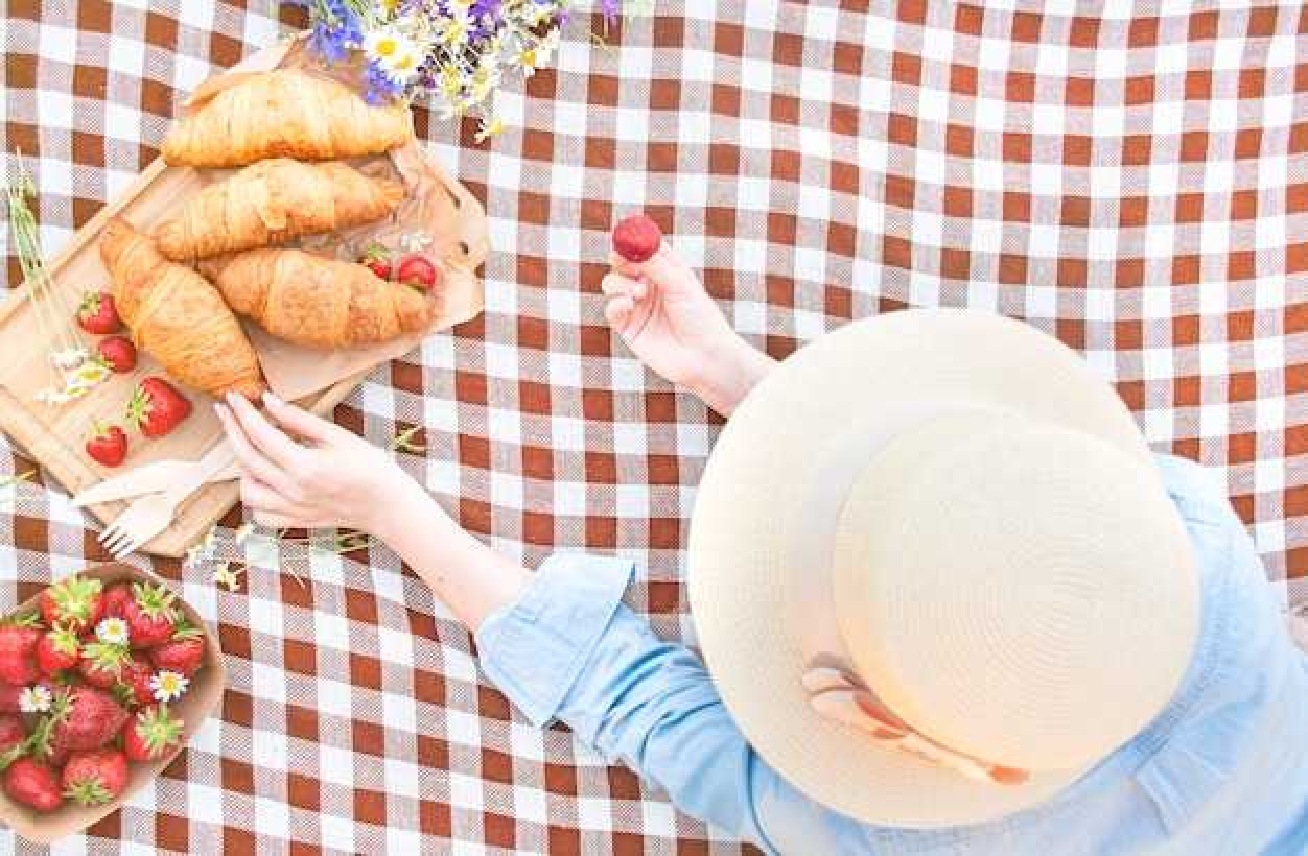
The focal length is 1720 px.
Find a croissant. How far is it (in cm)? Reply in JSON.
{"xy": [285, 124], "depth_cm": 114.3}
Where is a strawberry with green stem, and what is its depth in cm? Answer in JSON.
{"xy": [86, 717], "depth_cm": 114.0}
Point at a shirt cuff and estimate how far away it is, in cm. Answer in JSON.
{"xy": [550, 631], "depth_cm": 120.3}
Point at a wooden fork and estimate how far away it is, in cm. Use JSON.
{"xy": [161, 504], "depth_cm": 118.8}
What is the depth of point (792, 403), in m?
1.024
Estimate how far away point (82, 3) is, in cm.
119.7
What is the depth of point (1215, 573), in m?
1.052
